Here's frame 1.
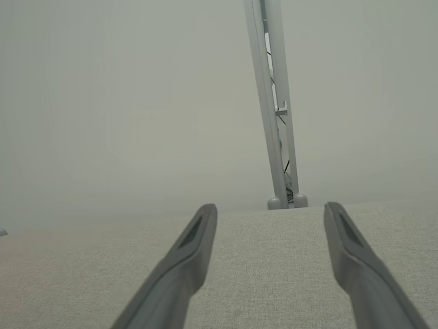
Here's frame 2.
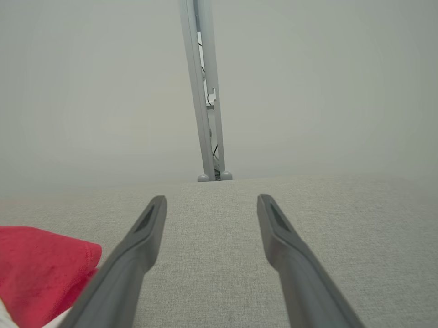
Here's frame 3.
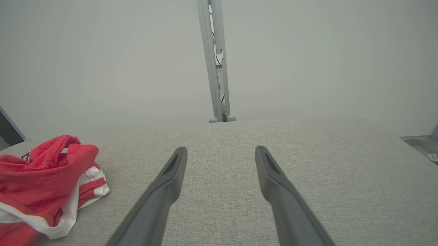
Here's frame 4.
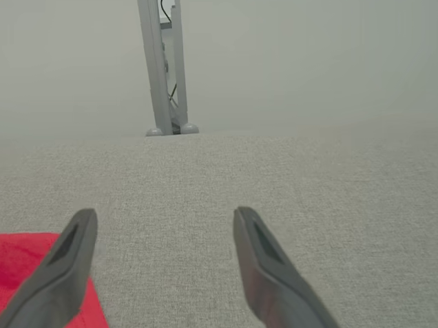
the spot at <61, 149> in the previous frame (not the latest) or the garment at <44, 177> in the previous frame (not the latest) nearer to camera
The garment at <44, 177> in the previous frame (not the latest), by the look of it.
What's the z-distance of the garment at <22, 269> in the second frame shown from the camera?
Estimated at 158mm.
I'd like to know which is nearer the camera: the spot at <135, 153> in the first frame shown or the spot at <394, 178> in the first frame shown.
Going with the spot at <394, 178> in the first frame shown.
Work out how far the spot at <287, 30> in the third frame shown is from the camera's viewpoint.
Maybe 552mm.
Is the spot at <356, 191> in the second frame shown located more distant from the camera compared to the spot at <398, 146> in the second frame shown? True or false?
false
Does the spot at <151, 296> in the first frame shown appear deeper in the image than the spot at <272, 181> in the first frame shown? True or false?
false
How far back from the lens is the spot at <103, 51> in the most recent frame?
Roughly 635mm from the viewpoint.
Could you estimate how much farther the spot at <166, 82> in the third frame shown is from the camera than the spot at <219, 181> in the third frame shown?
404mm more distance.
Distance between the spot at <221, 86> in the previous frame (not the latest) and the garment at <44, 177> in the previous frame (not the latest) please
It's about 584mm.
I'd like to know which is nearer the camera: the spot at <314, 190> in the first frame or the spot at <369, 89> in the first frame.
That's the spot at <369, 89> in the first frame.
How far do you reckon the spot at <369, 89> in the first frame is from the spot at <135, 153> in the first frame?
The distance is about 627mm.
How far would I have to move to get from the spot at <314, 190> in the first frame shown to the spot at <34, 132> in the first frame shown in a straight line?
Straight line: 794mm.
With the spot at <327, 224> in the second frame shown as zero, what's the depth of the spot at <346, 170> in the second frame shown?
Roughly 442mm farther from the camera.
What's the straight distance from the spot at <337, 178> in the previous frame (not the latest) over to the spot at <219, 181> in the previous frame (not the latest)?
Best guess: 169mm.
